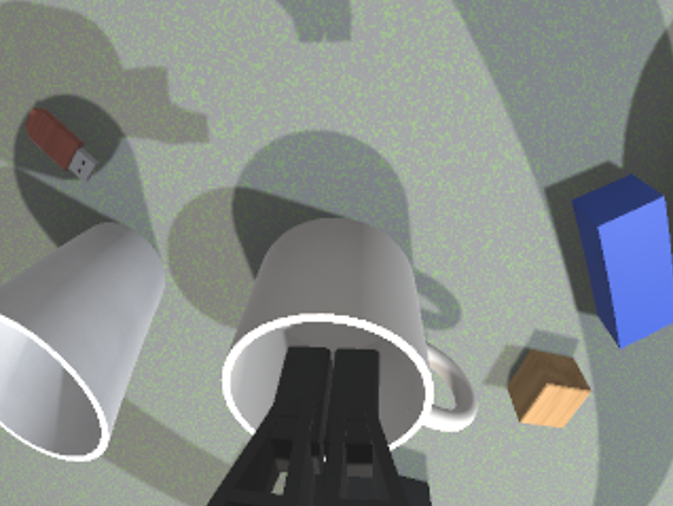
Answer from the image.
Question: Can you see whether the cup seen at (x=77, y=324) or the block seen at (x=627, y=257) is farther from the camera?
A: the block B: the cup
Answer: A: the block

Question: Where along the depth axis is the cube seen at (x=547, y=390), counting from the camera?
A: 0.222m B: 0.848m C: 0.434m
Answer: A: 0.222m

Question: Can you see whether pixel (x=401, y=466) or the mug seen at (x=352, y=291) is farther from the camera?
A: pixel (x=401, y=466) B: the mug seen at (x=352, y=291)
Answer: A: pixel (x=401, y=466)

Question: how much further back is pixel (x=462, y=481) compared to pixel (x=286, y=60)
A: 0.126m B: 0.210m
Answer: A: 0.126m

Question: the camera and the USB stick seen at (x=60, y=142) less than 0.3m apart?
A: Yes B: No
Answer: A: Yes

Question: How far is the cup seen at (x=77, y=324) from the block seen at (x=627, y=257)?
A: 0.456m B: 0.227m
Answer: B: 0.227m

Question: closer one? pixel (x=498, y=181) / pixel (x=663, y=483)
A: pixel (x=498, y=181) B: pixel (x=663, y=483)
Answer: A: pixel (x=498, y=181)

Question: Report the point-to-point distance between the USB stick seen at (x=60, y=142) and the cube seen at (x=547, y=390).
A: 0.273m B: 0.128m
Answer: A: 0.273m

